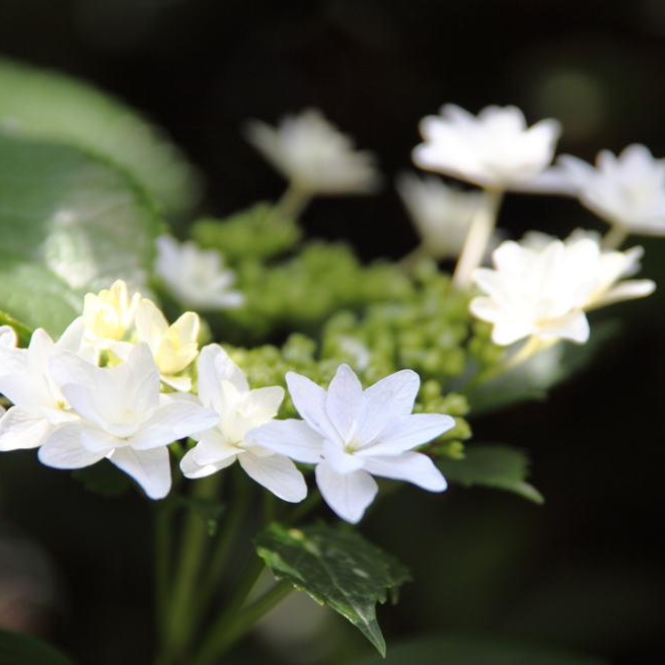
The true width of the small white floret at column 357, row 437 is 0.037m.
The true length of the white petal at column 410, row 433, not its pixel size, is 0.019m.
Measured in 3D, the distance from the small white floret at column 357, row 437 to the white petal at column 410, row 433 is 0.010m.
